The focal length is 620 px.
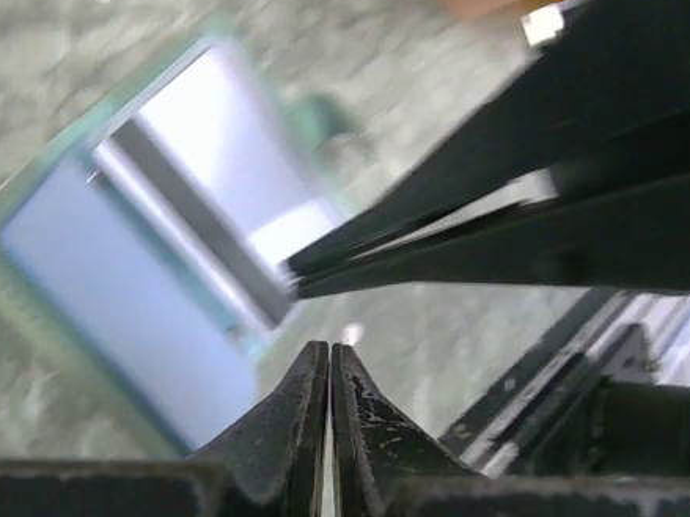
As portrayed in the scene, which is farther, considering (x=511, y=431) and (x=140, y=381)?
(x=511, y=431)

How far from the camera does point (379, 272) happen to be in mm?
151

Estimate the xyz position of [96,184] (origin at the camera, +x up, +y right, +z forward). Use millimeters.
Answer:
(22, -74, 184)

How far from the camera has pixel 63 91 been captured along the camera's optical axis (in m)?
0.19

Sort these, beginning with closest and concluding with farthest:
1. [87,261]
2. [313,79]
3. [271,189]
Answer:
[87,261] < [271,189] < [313,79]

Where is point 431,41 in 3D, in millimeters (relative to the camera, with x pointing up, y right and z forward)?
(111, 44, 320)

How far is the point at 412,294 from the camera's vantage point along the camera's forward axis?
296 mm

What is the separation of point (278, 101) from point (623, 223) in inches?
6.58

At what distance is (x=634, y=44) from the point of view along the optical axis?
9.5cm

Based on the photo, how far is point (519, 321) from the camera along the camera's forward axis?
0.36 metres

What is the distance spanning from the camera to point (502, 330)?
1.146ft

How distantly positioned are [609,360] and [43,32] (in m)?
0.40

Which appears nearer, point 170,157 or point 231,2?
point 170,157

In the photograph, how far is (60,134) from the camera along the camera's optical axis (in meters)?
0.18

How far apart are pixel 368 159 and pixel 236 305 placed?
104 millimetres

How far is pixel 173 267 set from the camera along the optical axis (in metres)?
0.20

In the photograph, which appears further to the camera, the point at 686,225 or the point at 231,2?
the point at 231,2

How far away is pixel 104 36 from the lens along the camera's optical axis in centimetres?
19.7

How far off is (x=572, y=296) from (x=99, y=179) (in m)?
0.33

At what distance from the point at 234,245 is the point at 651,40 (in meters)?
0.15

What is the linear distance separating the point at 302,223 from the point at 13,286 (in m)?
0.10

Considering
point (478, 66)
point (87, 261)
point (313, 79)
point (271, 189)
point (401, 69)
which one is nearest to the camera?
point (87, 261)

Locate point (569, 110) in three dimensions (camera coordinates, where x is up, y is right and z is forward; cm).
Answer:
(2.6, 3.9, 10.8)
